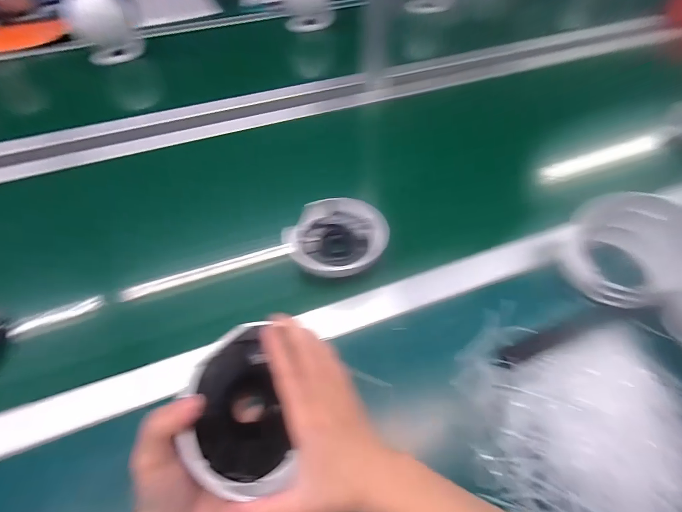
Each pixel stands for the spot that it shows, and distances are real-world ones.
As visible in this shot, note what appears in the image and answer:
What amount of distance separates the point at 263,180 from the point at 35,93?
81.1cm

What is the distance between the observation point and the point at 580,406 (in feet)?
1.07

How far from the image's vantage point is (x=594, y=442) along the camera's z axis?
31.3 cm

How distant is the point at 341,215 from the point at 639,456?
0.39m

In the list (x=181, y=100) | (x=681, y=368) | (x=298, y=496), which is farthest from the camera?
(x=181, y=100)

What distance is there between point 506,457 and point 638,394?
5.89 inches

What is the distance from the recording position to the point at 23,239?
106.7cm

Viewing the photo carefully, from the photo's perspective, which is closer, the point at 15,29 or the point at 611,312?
the point at 611,312

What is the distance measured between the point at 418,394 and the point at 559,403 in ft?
0.44

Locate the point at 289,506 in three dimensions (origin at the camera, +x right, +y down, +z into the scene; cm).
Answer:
(-3.3, 15.9, 21.7)

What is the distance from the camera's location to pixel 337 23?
951 mm

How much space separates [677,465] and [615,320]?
14.1 cm

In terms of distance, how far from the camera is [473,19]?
1.16m

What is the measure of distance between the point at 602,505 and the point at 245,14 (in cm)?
122.1

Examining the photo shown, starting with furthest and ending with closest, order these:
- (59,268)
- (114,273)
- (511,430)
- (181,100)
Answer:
(114,273) > (59,268) > (181,100) > (511,430)

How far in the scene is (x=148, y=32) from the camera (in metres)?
0.84

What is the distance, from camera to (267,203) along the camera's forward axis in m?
1.19

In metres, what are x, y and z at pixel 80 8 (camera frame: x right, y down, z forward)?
(-0.554, -0.525, 0.727)

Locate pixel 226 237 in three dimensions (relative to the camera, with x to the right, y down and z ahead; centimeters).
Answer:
(-41.7, -6.6, 125.2)

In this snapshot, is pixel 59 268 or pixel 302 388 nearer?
pixel 302 388

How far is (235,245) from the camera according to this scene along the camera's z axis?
4.186 ft

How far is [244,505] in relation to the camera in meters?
0.21

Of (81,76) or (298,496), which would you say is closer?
(298,496)
